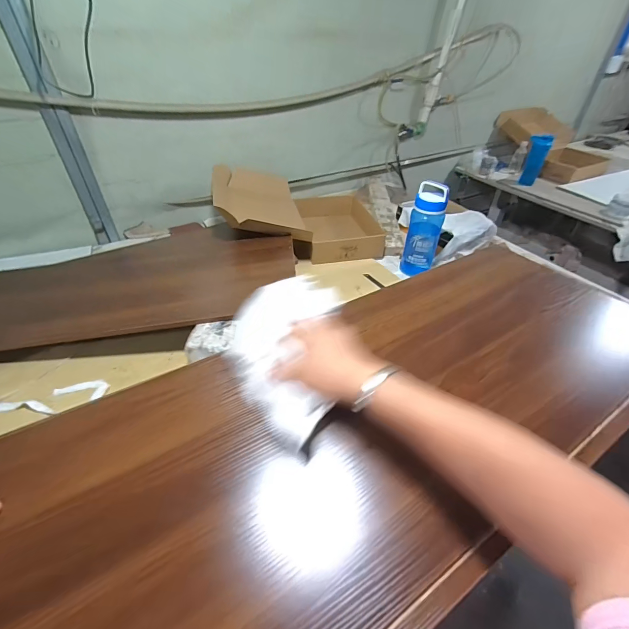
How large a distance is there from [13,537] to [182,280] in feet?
3.245

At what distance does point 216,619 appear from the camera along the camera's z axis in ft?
0.821

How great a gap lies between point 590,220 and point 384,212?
0.941 meters

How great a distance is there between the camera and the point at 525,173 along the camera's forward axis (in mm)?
1757

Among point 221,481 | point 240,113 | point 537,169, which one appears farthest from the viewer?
point 537,169

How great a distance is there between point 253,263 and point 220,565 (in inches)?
32.59

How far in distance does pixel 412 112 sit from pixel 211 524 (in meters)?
1.773

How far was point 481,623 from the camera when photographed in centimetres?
102.1

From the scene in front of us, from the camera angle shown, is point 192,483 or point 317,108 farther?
point 317,108

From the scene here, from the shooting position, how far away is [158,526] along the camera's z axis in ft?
1.029

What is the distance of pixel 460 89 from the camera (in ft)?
5.158

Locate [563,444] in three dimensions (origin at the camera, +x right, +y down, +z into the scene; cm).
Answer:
(26.5, 13.9, 36.0)

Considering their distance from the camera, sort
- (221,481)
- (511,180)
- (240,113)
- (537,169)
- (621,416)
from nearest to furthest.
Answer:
(221,481)
(621,416)
(240,113)
(537,169)
(511,180)

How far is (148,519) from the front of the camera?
1.045ft

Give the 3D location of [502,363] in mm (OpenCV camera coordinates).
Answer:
(254, 66, 456)

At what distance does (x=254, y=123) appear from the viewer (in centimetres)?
132.4

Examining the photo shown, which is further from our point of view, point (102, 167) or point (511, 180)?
point (511, 180)

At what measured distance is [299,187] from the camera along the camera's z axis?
5.016ft

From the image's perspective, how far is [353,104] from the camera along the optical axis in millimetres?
1458

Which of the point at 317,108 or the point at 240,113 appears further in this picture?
the point at 317,108

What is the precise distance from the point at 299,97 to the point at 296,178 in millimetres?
303

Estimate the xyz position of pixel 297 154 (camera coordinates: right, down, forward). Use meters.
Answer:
(-0.072, -0.695, 1.470)

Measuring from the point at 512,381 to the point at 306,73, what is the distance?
1.406 meters
